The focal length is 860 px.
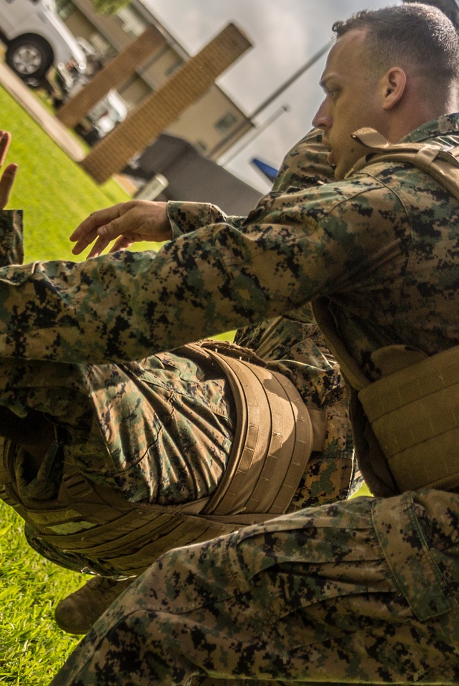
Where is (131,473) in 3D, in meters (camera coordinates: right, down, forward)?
(-0.28, 0.37, 2.41)

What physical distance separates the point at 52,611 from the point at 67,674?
1751 mm

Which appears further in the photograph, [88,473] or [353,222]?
[88,473]

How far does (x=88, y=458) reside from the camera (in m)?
2.38

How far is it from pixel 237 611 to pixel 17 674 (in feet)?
4.10

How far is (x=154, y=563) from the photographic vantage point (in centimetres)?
213

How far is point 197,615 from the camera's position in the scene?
2.03 meters

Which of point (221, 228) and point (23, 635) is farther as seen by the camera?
point (23, 635)

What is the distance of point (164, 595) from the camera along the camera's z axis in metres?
2.05

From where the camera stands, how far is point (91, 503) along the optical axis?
2540mm

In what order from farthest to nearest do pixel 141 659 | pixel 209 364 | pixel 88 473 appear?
pixel 209 364, pixel 88 473, pixel 141 659

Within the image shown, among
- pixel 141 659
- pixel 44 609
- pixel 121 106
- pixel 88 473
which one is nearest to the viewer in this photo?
pixel 141 659

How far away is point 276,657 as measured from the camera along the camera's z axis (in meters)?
2.01

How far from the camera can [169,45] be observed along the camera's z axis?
189 feet

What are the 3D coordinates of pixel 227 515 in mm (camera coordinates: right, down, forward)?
(-6, 548, 2737)

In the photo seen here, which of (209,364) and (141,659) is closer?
(141,659)

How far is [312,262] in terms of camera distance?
2015 mm

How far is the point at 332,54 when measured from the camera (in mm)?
2863

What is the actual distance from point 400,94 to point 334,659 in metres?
1.66

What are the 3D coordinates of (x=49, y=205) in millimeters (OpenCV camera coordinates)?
(-2236, -1708, 10766)

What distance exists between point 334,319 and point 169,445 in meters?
0.62

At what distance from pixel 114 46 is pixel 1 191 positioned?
58512 millimetres

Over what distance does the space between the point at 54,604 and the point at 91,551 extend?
1.15 metres
